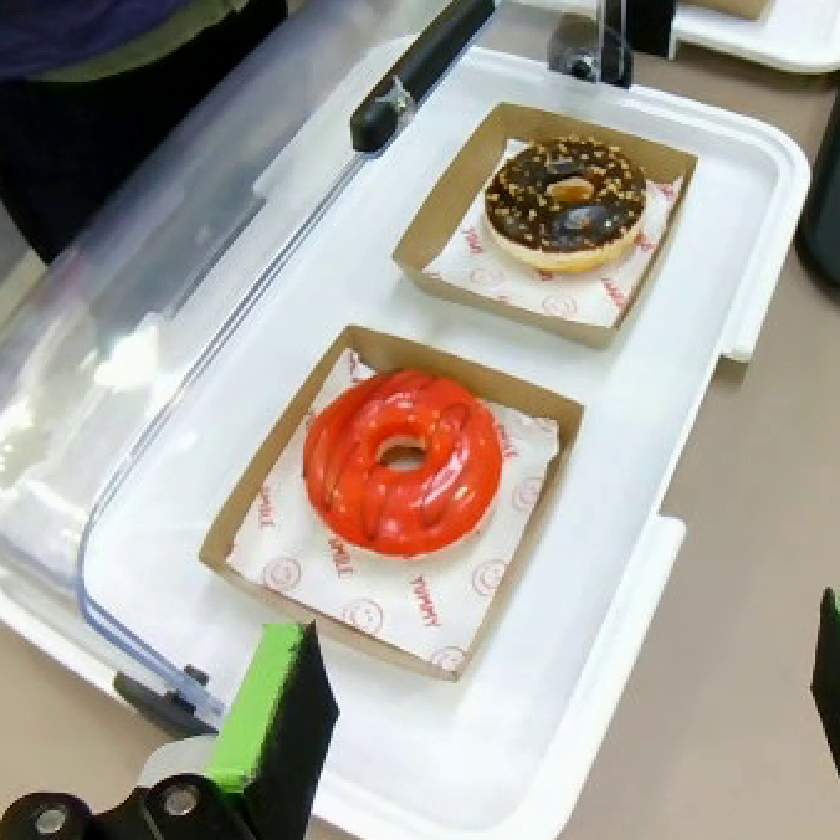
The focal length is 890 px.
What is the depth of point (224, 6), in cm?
57.8
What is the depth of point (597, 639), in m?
0.374
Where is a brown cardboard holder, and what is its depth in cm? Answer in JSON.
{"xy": [388, 351], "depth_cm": 44.9}
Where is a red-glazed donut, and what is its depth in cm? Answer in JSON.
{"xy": [393, 513], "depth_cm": 39.0}
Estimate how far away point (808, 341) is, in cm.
48.2
